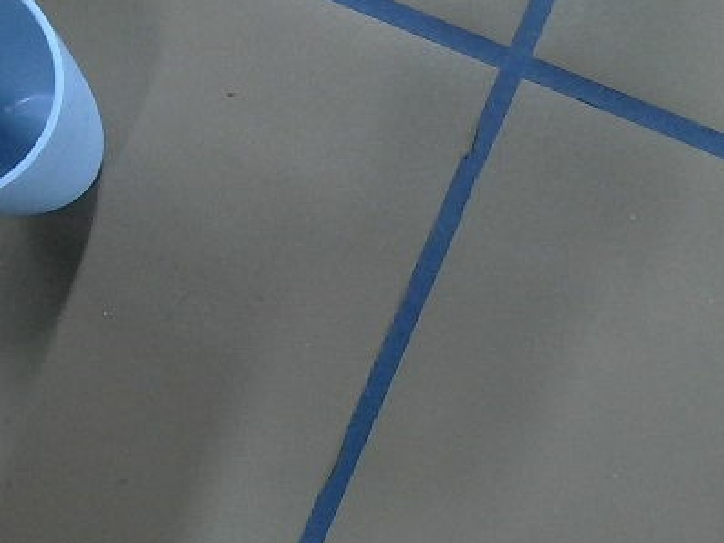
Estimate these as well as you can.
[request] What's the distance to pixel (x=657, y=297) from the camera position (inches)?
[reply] Roughly 14.8 in.
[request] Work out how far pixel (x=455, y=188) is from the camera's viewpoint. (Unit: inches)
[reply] Roughly 14.7 in.
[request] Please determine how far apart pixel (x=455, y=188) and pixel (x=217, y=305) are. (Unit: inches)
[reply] Roughly 4.5 in.
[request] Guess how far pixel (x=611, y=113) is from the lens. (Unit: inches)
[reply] Roughly 15.0 in.
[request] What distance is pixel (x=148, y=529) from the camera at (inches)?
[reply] Roughly 14.0 in.
